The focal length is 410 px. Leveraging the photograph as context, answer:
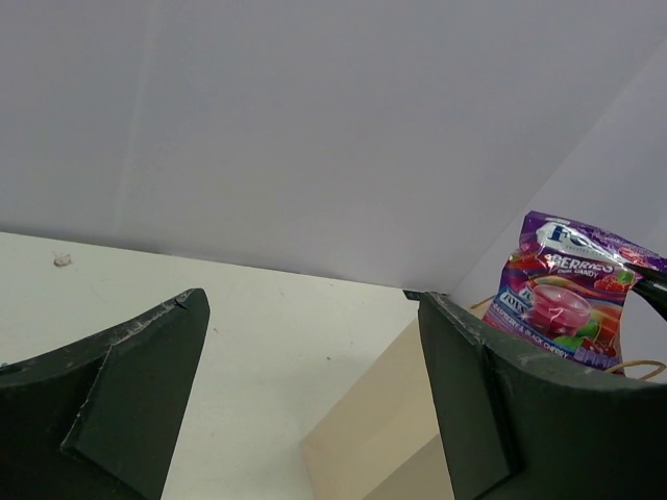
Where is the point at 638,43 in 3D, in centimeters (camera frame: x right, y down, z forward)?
(56.8, -38.3, 73.6)

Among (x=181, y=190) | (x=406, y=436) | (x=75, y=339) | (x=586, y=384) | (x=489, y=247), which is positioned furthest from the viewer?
(x=489, y=247)

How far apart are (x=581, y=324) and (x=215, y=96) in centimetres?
55.1

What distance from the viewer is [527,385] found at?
6.9cm

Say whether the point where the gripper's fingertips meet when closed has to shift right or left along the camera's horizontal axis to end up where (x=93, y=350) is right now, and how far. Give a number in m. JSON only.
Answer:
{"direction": "left", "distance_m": 0.045}

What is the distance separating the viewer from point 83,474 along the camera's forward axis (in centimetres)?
7.8

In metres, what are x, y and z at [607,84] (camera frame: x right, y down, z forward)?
(0.543, -0.326, 0.780)

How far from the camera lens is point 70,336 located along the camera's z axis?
56.5 cm

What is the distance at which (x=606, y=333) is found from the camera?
0.349 metres

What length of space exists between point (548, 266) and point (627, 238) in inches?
20.06

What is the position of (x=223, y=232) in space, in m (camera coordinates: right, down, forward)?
(-0.194, -0.040, 0.781)

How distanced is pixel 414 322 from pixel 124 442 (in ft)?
1.205

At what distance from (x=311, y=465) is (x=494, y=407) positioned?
543 millimetres

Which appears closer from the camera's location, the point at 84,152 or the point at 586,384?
the point at 586,384

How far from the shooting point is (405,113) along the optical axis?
2.332 feet

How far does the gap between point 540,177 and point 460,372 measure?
0.934 meters

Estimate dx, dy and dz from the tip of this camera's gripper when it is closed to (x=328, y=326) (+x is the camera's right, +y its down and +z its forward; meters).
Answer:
(0.012, 0.126, 0.656)

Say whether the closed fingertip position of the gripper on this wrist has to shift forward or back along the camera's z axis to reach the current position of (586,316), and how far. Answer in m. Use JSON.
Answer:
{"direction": "forward", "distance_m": 0.206}

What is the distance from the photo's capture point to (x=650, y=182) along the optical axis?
0.729m

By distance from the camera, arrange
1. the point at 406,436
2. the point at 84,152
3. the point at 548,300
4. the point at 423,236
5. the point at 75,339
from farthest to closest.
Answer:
the point at 423,236 → the point at 84,152 → the point at 75,339 → the point at 406,436 → the point at 548,300

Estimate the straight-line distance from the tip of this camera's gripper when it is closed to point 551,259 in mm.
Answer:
317

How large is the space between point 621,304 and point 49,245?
0.782m

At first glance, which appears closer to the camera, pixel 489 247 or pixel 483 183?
pixel 483 183

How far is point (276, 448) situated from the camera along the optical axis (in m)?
0.570

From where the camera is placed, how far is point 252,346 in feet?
2.255

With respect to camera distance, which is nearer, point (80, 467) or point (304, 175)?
point (80, 467)

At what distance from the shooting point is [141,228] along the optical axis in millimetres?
728
